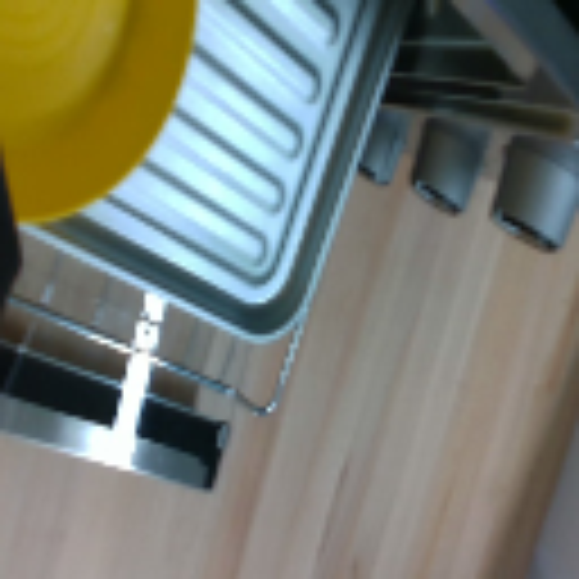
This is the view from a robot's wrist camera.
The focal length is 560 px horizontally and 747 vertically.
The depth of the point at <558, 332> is 55.5 cm.
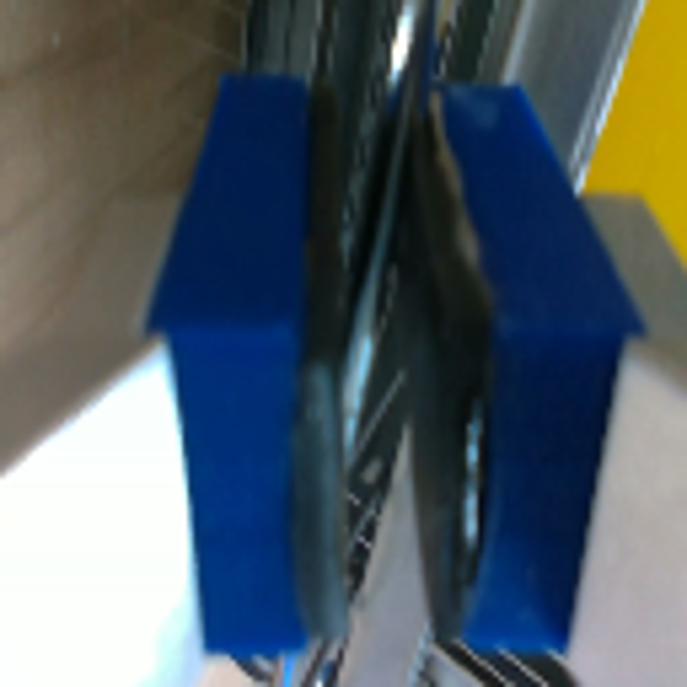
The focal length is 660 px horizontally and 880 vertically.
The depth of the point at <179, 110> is 20.4 cm.
